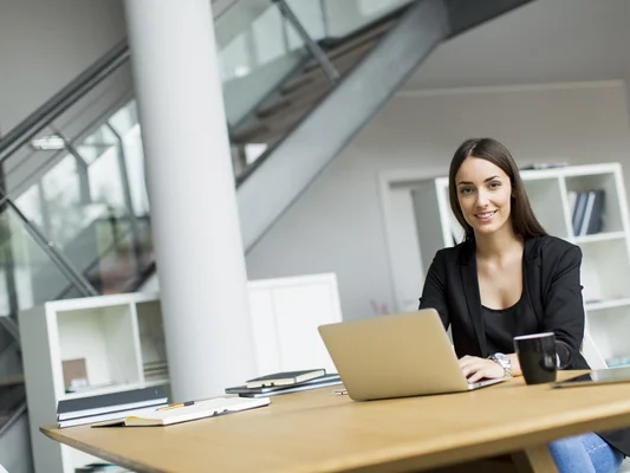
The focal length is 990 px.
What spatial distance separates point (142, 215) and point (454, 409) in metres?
3.68

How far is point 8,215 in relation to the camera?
466 centimetres

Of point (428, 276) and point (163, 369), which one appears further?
point (163, 369)

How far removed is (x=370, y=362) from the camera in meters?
1.95

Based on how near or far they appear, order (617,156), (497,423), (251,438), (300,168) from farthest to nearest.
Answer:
(617,156) > (300,168) > (251,438) > (497,423)

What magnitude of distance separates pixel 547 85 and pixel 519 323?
662 centimetres

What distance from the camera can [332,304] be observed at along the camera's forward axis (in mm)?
5050

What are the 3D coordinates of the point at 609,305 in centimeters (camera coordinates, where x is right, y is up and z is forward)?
(173, -41, 579)

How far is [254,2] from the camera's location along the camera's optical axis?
18.1ft

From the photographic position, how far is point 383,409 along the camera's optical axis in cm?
178

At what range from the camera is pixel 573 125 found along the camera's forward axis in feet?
28.9

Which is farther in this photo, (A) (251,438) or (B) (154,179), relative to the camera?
(B) (154,179)

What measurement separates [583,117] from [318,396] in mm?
7107

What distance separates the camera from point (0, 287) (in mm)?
4626

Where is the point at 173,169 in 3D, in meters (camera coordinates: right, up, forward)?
(-0.61, 0.29, 4.26)

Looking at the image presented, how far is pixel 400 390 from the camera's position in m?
1.97

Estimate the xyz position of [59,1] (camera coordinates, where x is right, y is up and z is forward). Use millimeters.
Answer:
(-1808, 1662, 7013)

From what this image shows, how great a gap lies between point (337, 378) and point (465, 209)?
1.84 ft

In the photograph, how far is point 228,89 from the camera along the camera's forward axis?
554cm

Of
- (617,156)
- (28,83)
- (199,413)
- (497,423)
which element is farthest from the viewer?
(617,156)

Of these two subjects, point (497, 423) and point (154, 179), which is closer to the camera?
point (497, 423)

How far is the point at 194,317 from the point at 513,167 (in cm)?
201

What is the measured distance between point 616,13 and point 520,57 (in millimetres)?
1042
